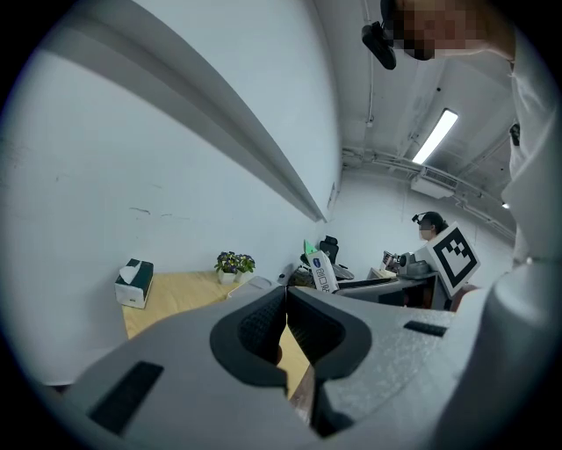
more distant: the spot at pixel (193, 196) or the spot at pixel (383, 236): spot at pixel (383, 236)
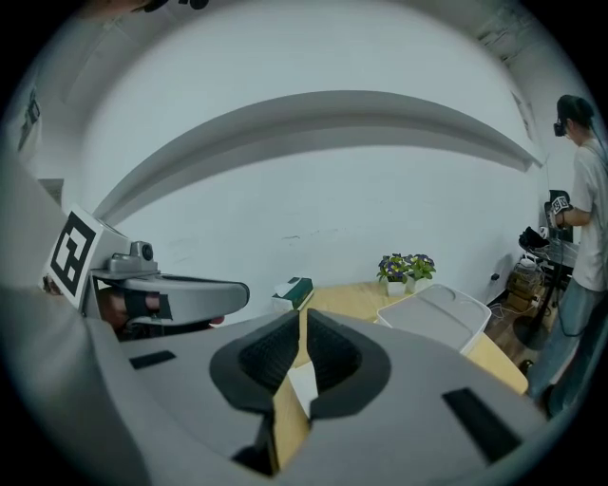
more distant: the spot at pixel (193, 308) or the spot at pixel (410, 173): spot at pixel (410, 173)
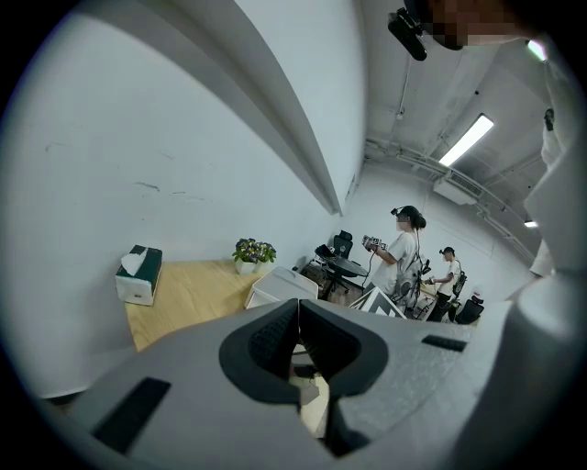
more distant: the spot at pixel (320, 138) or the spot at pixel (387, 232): spot at pixel (387, 232)
